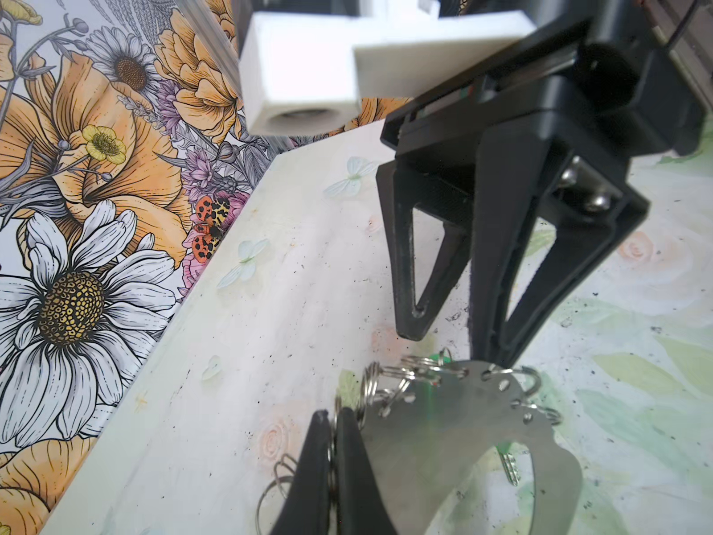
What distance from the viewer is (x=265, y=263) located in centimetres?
50.1

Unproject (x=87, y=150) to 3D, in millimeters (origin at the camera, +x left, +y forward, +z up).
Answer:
(440, 451, 179)

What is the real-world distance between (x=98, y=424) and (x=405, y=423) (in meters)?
0.591

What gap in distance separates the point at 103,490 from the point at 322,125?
516mm

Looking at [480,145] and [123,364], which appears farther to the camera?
[123,364]

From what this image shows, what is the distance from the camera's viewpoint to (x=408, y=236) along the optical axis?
141 millimetres

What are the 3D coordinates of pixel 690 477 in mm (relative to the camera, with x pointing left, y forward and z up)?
(-188, 189, -111)

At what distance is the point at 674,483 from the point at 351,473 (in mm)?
229

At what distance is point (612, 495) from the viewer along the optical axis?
0.197 metres

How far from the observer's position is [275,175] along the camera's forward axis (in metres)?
0.695

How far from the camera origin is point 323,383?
0.321 m

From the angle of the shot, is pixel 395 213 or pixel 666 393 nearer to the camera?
pixel 395 213

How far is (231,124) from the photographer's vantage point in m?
0.698

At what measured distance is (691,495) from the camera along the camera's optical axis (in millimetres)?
186

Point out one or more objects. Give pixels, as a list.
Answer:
- keyring (450,431)

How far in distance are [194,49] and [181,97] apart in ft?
0.394

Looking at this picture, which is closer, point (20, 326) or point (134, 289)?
point (20, 326)

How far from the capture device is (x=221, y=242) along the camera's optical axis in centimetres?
61.7
